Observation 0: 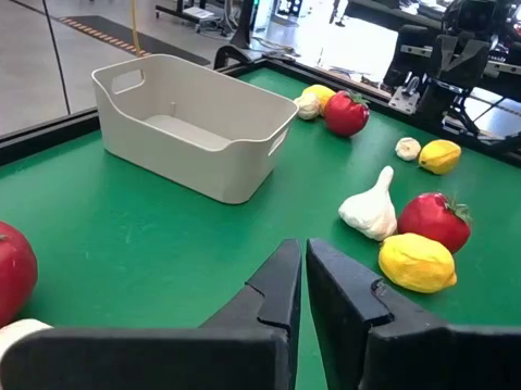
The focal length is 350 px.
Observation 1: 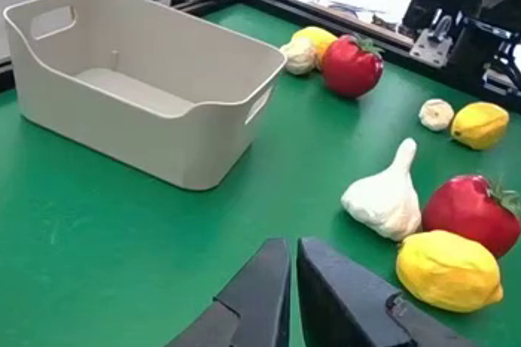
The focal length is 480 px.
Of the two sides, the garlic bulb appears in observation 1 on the right.
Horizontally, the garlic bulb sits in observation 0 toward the right.
